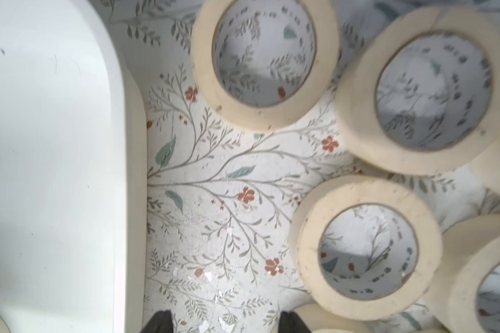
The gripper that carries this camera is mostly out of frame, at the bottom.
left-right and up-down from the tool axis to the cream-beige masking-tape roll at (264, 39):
32 mm to the right; 106 mm up
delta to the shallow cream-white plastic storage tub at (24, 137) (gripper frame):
217 mm to the left; 23 mm up; 182 mm forward
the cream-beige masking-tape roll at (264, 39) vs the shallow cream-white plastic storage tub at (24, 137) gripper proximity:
the cream-beige masking-tape roll
